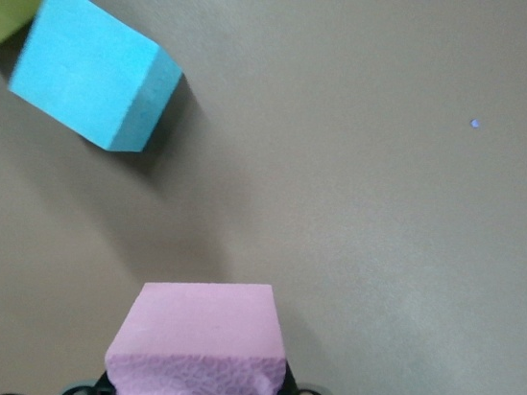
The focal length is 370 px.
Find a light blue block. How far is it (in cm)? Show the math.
Location: (94, 72)
Edges: (62, 123), (125, 24)
Span in pixels = √((125 − 62)² + (123 − 24)²) = 117 px
Real span ≈ 5.9 cm
Depth = focal length × real span / span in pixels = 370 × 5.9 / 117 = 18.7 cm
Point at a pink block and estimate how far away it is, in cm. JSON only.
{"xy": [196, 368], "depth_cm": 12.2}
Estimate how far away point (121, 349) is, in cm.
12.5
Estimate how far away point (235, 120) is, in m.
0.241
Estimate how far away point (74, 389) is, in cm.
11.6
